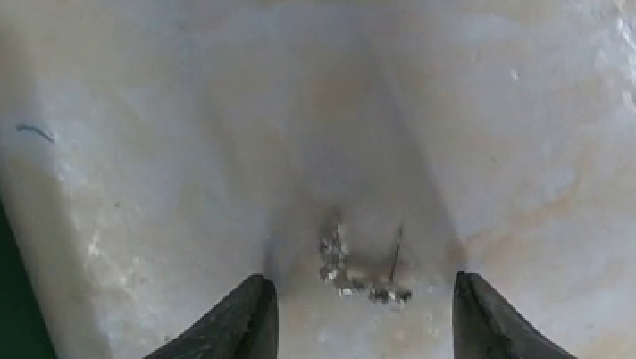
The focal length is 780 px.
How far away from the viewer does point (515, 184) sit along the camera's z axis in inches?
5.51

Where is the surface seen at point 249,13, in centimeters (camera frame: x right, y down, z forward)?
(-1.1, -2.7, 12.8)

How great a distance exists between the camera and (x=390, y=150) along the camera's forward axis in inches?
5.45

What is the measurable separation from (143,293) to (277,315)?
0.030 metres

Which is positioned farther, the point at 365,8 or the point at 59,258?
the point at 59,258

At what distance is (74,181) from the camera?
0.145 meters

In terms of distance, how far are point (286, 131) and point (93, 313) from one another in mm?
57

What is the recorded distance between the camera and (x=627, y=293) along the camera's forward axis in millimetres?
150

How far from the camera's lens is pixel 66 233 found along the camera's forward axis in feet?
0.493

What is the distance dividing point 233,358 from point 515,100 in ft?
0.215

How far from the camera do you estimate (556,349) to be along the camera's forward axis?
10.4 centimetres

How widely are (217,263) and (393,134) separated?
43 mm

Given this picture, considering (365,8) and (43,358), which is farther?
(43,358)

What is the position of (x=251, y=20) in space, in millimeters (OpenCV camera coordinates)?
(-11, -26, 129)

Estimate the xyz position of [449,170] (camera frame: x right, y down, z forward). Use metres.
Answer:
(0.024, -0.002, 0.140)

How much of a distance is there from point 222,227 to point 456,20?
0.190 feet

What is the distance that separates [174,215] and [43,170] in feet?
0.080

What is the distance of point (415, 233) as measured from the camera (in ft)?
0.480

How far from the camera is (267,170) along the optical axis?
142 millimetres

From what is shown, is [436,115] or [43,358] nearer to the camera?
[436,115]

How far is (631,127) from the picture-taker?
0.133m
